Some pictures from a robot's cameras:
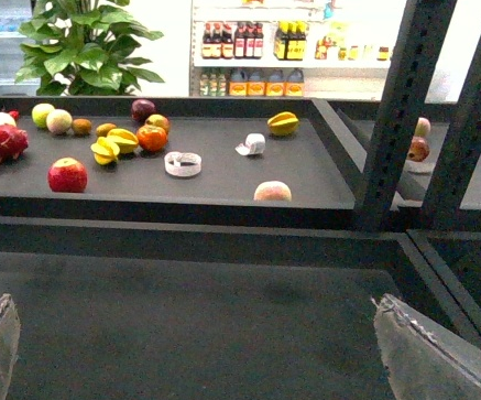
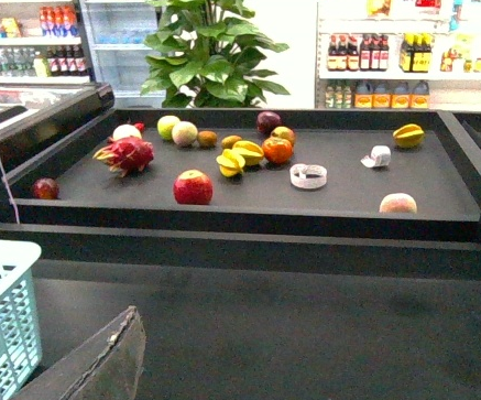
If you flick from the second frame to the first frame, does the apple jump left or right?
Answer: Left.
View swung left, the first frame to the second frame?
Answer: Yes.
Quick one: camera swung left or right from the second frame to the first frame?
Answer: Right.
